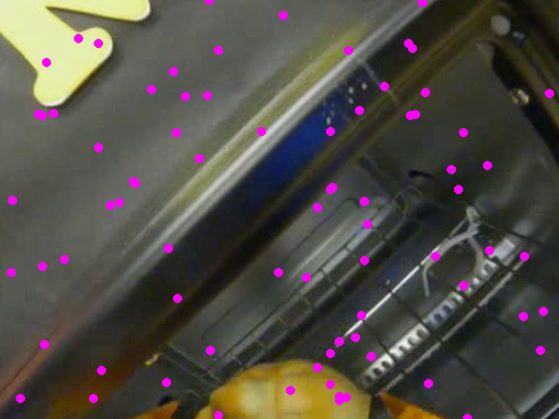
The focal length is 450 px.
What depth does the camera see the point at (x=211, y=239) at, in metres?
0.085 metres.
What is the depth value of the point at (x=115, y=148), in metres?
0.467 metres.
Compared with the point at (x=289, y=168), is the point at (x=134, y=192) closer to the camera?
No.
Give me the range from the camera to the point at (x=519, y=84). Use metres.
0.102 metres.
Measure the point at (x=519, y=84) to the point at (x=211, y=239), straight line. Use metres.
0.089 metres.
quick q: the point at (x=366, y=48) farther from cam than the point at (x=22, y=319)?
No.
